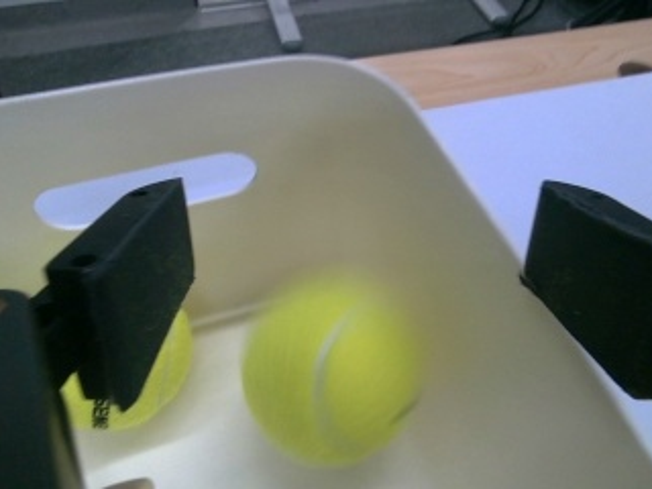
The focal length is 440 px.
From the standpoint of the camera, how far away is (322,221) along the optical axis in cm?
21.0

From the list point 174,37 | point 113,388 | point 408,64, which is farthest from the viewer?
point 174,37

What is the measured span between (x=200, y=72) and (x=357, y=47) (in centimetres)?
148.9

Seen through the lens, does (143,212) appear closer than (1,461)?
No

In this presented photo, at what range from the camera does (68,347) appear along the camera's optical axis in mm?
71

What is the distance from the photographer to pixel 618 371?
0.077 m

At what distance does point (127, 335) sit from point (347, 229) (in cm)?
14.4

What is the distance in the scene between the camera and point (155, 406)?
0.654 ft

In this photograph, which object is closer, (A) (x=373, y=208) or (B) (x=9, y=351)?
(B) (x=9, y=351)

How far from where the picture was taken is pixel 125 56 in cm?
136.5

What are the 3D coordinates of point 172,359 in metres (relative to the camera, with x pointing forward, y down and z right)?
(0.199, 0.052, -0.069)

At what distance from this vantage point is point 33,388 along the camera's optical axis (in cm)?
5.4

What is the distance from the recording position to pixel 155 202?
0.288ft

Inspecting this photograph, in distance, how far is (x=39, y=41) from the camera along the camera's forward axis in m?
1.371

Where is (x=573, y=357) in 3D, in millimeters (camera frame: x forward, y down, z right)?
(89, 23, 51)

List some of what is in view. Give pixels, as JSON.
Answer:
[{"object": "tennis ball", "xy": [331, 369]}]

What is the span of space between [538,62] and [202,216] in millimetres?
393

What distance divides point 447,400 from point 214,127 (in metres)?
0.134
